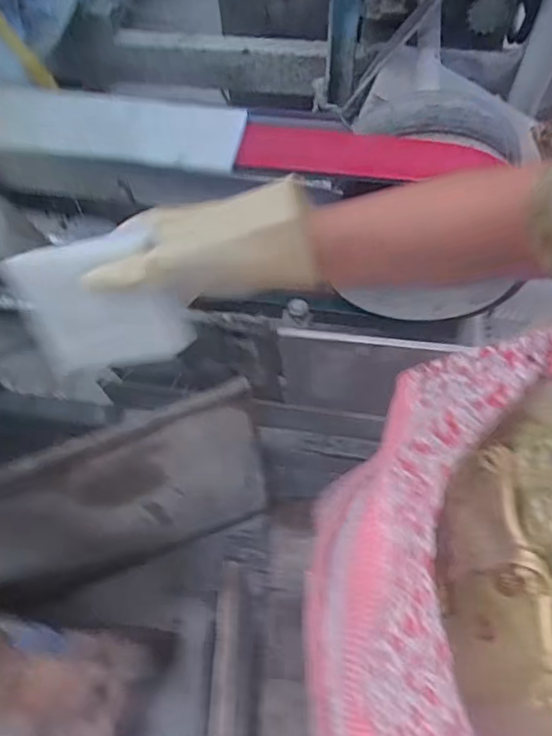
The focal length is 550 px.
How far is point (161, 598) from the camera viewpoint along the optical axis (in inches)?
50.12

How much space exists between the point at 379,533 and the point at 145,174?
0.546 meters

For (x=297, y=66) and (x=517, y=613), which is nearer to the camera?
(x=517, y=613)

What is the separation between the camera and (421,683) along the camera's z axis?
6.04 inches

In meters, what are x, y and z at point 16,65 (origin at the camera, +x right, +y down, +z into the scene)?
(-0.340, -0.396, 0.712)

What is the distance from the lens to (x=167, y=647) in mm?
1004

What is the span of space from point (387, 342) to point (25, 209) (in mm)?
507

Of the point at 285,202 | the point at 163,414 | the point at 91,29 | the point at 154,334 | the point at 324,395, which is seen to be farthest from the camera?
the point at 91,29

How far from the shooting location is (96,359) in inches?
17.45

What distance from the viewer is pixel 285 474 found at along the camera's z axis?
3.819ft

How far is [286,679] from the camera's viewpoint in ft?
3.401

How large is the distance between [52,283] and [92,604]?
103.0 cm

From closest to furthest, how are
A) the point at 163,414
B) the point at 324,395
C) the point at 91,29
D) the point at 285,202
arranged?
the point at 285,202 → the point at 163,414 → the point at 324,395 → the point at 91,29

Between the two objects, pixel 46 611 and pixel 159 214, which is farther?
pixel 46 611

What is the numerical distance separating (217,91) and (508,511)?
4.272ft

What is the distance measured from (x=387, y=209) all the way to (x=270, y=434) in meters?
0.769

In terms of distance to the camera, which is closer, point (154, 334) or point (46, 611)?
point (154, 334)

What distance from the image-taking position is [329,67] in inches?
41.11

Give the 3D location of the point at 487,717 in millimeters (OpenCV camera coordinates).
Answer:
(61, 100, 158)

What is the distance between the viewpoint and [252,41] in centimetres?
116.5

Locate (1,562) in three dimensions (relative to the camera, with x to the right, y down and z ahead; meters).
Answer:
(-0.422, 0.299, 0.844)

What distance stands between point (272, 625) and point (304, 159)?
0.857 metres

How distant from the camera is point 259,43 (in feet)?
3.806
